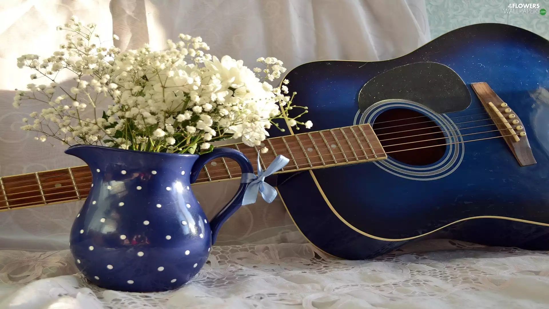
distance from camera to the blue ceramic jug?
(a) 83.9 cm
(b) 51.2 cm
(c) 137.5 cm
(b)

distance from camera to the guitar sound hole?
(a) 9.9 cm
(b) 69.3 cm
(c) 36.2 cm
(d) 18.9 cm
(b)

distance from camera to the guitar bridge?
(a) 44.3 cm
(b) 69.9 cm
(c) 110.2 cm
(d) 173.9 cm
(b)

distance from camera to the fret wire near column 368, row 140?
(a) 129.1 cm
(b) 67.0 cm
(b)

